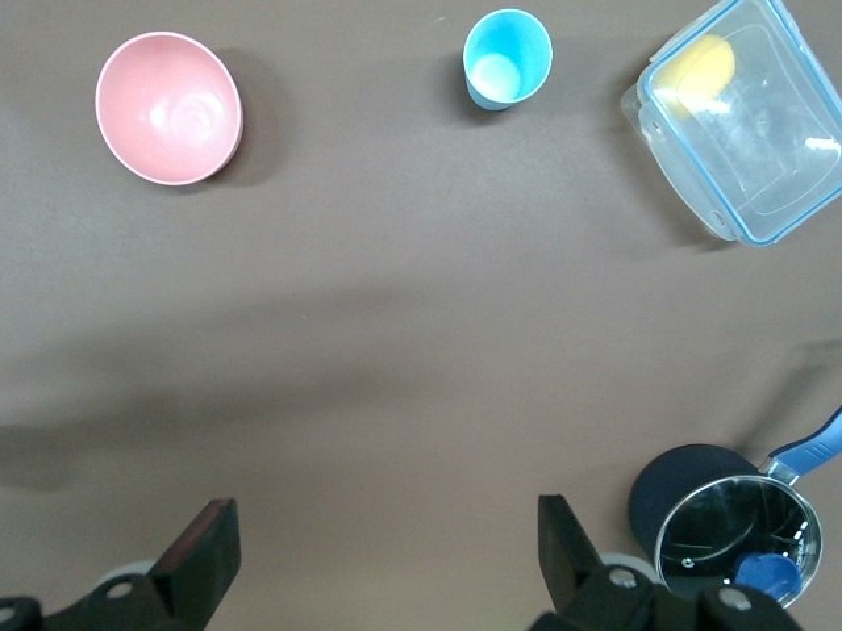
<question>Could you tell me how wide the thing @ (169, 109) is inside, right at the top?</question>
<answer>approximately 12.6 cm</answer>
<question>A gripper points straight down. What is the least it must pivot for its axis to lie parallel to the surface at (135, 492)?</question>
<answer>approximately 90°</answer>
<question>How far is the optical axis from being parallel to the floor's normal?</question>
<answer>approximately 10°</answer>
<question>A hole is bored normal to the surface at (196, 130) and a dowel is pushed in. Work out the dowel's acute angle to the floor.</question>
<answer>approximately 89°</answer>
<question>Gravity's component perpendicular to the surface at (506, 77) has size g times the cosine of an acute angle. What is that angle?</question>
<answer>approximately 4°</answer>
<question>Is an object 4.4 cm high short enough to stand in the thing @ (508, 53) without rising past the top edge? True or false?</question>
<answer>true</answer>
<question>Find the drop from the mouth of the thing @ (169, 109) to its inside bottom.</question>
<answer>approximately 4.2 cm</answer>
